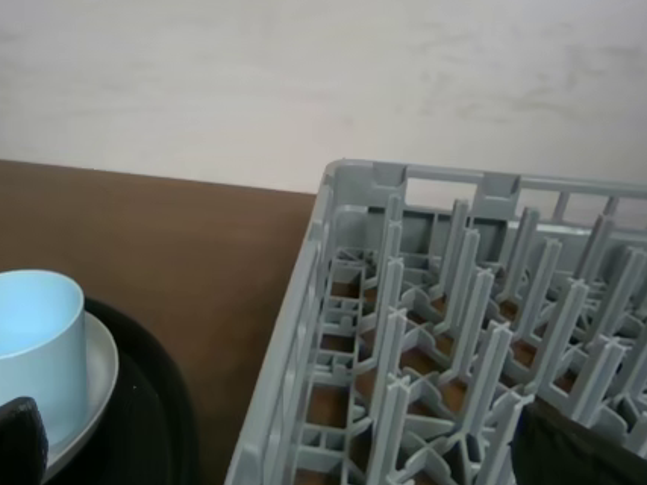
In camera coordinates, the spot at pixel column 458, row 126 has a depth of 577 millimeters.
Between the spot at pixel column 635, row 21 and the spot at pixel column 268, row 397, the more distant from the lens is the spot at pixel column 635, row 21.
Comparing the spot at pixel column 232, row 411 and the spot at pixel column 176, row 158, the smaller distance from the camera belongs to the spot at pixel column 232, row 411.
